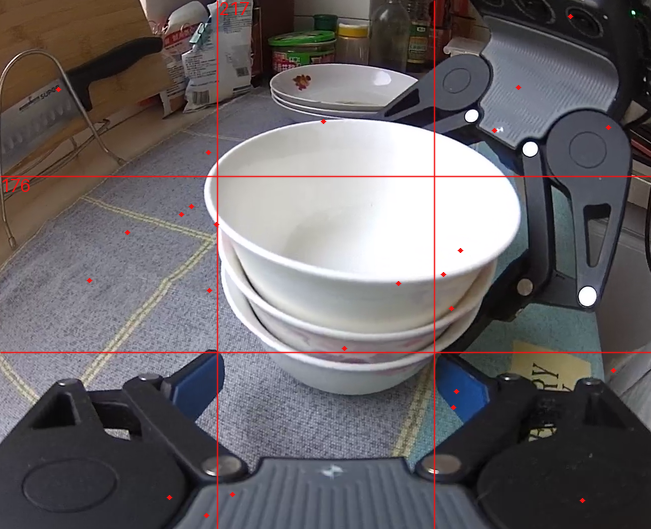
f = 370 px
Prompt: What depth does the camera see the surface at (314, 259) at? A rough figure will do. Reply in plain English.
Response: Maybe 17 cm.

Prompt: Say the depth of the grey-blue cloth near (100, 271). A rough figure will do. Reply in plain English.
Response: About 22 cm from the camera.

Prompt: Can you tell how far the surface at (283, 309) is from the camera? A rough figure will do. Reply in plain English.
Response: Close to 11 cm.

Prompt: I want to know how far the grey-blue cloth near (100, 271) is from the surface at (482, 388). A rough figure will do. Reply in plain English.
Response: It's about 23 cm.

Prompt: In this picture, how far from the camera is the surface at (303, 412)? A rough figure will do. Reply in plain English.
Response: Roughly 16 cm.

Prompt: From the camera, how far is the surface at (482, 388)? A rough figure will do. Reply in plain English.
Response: Looks like 10 cm.

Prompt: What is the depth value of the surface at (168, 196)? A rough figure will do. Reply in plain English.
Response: Somewhere near 29 cm.

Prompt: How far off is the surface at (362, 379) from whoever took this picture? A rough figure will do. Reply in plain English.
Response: The surface at (362, 379) sits about 13 cm away.

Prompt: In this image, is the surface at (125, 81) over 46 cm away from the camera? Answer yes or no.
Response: no

